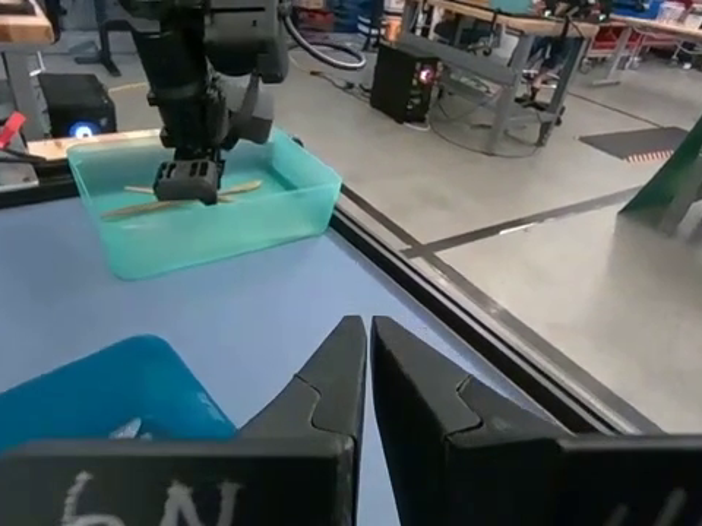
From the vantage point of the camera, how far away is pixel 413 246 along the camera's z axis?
87.38 inches

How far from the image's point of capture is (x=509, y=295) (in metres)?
2.006

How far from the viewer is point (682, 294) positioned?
7.147 ft

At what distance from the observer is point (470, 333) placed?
433 millimetres

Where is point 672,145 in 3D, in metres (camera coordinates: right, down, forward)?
(2.552, -0.937, 3.858)

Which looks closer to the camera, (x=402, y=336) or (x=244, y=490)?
(x=244, y=490)

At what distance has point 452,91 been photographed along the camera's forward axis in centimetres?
365.1

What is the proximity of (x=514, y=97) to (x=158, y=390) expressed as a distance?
11.071 ft

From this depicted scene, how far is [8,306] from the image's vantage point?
393 mm

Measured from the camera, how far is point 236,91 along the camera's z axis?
47.6 cm

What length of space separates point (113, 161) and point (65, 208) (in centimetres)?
7.6

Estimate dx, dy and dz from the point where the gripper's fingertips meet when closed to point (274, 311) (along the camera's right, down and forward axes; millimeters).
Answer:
(-77, 27, 326)

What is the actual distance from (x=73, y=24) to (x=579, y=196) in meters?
4.313

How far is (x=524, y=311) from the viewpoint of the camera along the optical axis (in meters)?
1.925

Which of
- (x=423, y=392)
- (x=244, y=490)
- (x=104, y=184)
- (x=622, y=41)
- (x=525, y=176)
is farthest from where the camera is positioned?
(x=622, y=41)

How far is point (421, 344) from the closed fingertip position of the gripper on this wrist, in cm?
2.0

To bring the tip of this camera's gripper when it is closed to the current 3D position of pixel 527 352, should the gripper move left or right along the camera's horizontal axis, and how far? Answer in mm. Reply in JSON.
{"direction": "right", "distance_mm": 144}

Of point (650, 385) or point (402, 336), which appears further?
point (650, 385)

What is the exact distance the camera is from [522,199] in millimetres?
2791

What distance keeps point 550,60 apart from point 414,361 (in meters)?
3.925

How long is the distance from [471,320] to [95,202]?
438 millimetres

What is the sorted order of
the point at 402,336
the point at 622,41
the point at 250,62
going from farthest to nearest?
the point at 622,41 > the point at 250,62 > the point at 402,336

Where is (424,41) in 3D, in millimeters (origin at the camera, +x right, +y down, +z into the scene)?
(539, -1625, 3493)

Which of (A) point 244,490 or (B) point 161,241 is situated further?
(B) point 161,241

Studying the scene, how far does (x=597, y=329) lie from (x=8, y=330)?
1.971 metres

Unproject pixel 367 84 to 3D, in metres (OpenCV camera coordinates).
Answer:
(0.146, -1.596, 4.237)

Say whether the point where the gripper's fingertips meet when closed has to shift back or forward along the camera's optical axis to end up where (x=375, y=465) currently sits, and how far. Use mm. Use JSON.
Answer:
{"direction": "forward", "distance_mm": 214}
